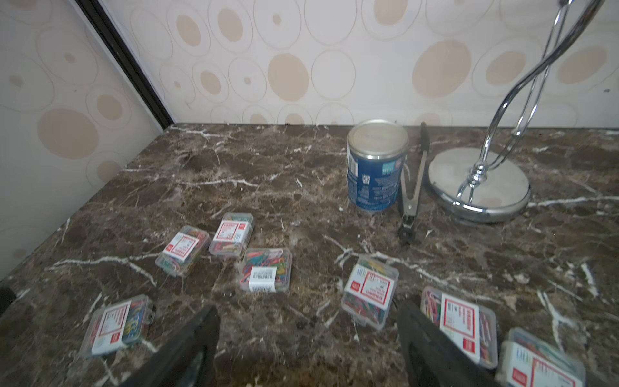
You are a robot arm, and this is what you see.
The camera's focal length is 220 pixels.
The can located at (377, 144) is approximately 7.8 centimeters in width.
